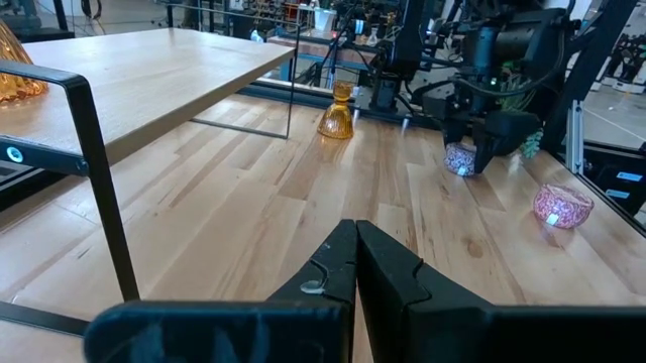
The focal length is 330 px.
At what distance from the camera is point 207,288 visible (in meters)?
0.290

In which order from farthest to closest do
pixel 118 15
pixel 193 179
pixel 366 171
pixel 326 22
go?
pixel 118 15, pixel 326 22, pixel 366 171, pixel 193 179

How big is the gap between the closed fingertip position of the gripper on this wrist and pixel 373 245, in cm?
2.5

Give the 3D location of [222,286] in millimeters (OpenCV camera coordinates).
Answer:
(-93, 92, 295)

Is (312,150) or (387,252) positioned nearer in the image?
(387,252)

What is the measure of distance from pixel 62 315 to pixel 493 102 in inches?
21.23

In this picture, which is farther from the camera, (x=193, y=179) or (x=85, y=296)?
(x=193, y=179)

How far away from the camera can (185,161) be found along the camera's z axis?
46.8 centimetres

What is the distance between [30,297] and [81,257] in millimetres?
47

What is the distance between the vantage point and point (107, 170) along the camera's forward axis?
15.5 cm

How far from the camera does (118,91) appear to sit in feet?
0.765

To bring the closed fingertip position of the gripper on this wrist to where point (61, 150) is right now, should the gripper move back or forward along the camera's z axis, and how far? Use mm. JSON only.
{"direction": "forward", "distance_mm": 39}

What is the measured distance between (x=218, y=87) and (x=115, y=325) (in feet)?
0.886

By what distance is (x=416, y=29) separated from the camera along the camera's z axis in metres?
0.628

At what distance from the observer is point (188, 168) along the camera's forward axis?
1.482 ft

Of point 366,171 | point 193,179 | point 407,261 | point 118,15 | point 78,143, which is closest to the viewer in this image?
point 407,261

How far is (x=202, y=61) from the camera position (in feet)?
1.164

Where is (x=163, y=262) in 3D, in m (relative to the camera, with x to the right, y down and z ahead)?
(-0.153, 0.073, 0.307)

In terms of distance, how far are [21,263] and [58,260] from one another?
27 mm

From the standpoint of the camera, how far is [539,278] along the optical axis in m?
0.359

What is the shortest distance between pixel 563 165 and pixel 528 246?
0.384 m

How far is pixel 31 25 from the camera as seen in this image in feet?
9.759

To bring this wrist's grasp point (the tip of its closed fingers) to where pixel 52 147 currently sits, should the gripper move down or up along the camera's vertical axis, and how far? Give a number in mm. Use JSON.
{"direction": "up", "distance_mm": 36}

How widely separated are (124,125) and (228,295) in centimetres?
16.9

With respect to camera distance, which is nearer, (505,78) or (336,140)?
(505,78)

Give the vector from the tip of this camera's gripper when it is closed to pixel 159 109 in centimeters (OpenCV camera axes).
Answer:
(-12.0, -6.9, 10.6)

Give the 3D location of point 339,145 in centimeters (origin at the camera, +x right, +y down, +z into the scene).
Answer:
(2.6, -7.2, 60.1)
